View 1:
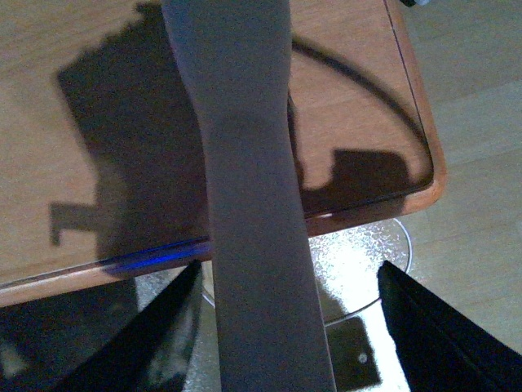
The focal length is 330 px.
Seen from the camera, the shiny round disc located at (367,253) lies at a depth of 64.9 centimeters.
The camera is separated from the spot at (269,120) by 9.3 centimeters.
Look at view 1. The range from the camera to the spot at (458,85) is 64.1 centimeters.
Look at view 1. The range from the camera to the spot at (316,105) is 14.3 centimeters.
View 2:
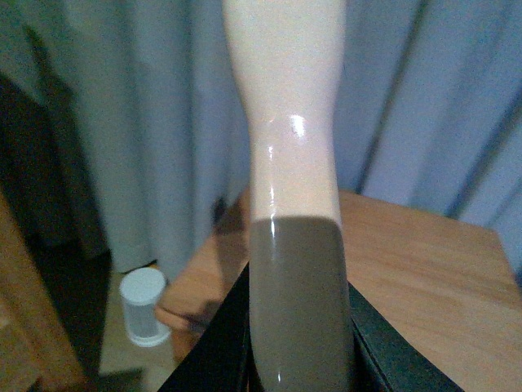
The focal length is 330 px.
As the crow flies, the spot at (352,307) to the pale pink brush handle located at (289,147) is 4.2 centimeters.
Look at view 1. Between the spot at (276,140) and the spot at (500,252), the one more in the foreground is the spot at (276,140).
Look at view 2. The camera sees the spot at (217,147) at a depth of 75.6 centimeters.
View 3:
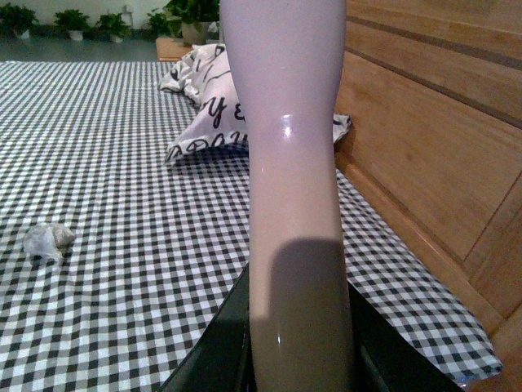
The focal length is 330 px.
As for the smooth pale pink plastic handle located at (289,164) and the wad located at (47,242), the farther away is the wad.
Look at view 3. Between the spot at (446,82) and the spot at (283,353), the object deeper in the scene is the spot at (446,82).
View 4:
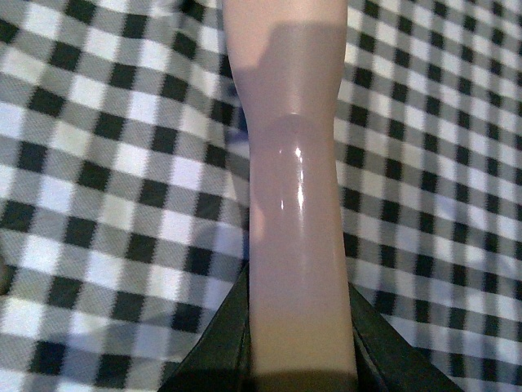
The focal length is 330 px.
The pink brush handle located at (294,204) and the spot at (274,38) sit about 4.6 centimeters from each other.
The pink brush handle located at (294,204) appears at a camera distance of 7.7 centimeters.
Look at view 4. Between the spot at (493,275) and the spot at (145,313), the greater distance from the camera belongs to the spot at (493,275).
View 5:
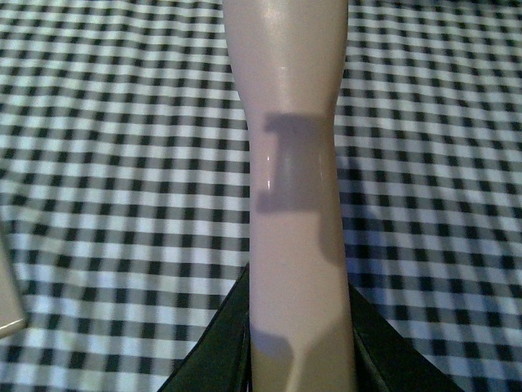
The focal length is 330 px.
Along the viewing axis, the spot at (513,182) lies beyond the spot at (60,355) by 6.0 centimeters.
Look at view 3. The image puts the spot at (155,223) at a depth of 55.5 centimeters.
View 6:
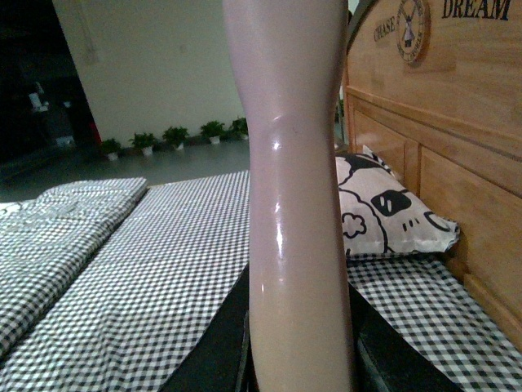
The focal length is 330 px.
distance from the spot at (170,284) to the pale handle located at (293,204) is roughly 85.0 centimeters
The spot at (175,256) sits 98.8 centimeters from the camera.
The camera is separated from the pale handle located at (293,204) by 7.8 centimeters.
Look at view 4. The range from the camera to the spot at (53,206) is 10.9 centimeters.
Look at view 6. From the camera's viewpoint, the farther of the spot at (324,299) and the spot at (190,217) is the spot at (190,217).
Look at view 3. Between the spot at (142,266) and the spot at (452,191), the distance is 47.5 centimeters.
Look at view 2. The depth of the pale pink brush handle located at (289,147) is 8.2 centimeters.
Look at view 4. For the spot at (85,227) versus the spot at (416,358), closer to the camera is the spot at (416,358).
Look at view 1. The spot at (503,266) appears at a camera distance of 61.1 centimeters.
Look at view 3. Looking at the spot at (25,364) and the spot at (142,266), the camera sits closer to the spot at (25,364).
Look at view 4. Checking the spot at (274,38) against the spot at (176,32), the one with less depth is the spot at (274,38).
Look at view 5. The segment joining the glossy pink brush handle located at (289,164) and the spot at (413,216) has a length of 19.7 centimeters.
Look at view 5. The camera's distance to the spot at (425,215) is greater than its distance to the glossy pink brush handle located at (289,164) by 16.5 centimeters.
